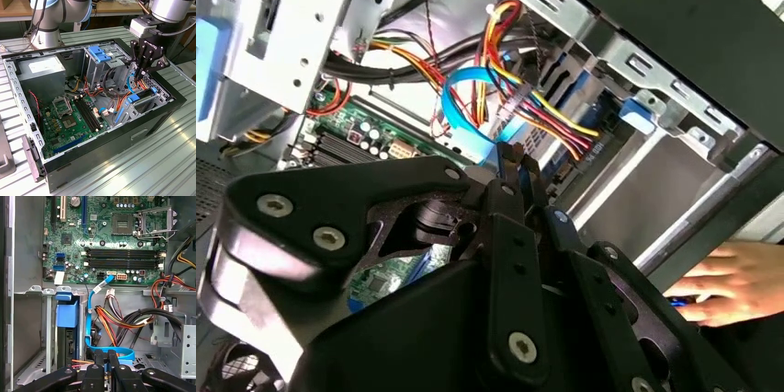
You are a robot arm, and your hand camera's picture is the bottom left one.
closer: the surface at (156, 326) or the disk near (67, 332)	the disk near (67, 332)
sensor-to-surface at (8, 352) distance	18 centimeters
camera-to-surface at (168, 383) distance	10 centimeters
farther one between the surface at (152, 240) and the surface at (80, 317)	the surface at (152, 240)
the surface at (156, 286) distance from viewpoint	31 centimeters
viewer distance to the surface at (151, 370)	11 centimeters
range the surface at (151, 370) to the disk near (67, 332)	11 centimeters
